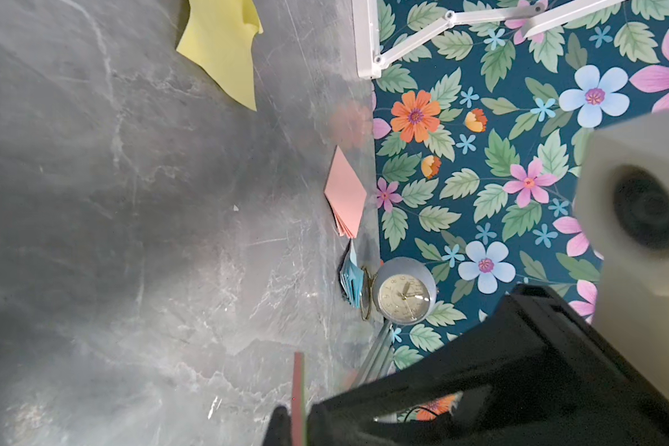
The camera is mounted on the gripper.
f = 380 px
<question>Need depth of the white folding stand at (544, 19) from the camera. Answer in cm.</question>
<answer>I'd estimate 46.8 cm.</answer>
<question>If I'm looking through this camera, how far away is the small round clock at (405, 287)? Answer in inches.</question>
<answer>20.6 in, roughly.</answer>
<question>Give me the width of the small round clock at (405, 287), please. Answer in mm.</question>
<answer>It's about 87 mm across.</answer>
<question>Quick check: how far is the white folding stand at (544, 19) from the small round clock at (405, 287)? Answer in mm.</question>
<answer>364 mm or so.</answer>
